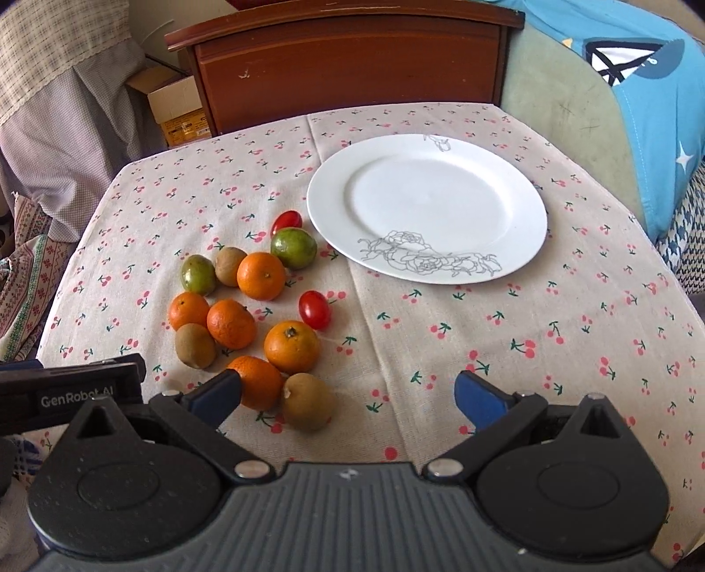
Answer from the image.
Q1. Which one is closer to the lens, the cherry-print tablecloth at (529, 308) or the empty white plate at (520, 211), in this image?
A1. the cherry-print tablecloth

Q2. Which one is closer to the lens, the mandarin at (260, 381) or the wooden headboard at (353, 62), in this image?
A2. the mandarin

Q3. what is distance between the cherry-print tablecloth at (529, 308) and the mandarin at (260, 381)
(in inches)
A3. about 6.9 in

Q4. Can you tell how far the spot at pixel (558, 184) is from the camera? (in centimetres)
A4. about 28.2 cm

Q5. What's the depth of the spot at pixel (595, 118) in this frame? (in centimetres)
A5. about 24.2 cm

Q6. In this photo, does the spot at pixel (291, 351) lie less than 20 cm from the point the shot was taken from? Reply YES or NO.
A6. YES

